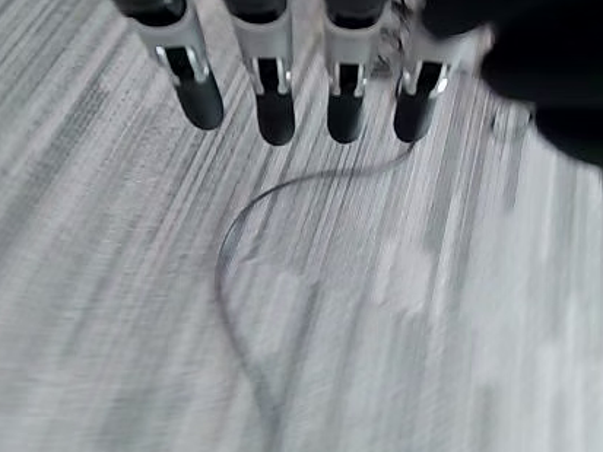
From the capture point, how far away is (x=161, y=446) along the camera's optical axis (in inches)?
20.73

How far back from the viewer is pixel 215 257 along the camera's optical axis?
0.652 meters

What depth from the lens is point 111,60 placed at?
0.746 metres

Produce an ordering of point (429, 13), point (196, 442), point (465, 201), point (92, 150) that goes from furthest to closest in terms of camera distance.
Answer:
point (465, 201)
point (92, 150)
point (196, 442)
point (429, 13)

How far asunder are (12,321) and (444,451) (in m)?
0.601

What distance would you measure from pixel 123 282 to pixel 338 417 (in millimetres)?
341

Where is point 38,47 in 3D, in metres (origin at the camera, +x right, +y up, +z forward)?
(-0.384, 0.258, 0.724)

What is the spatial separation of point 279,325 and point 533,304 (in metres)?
0.459

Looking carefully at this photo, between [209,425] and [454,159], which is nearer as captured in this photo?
[209,425]

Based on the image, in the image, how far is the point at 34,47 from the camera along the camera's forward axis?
722 mm

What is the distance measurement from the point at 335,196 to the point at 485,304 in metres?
0.312

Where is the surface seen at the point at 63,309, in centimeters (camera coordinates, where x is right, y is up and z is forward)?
(-29.2, -10.5, 56.7)

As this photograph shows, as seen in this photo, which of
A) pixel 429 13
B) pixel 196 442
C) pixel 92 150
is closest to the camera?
pixel 429 13

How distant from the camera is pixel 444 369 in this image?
688mm

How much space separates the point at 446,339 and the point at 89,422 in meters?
0.515

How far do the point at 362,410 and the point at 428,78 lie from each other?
53.7cm

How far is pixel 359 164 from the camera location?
79.6 cm

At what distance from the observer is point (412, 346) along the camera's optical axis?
0.687 meters

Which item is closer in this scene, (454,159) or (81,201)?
(81,201)

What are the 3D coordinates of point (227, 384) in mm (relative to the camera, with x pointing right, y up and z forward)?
(-97, -206, 578)

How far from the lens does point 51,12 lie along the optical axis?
75.7 cm

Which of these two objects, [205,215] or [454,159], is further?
[454,159]

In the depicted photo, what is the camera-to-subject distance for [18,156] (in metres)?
0.642
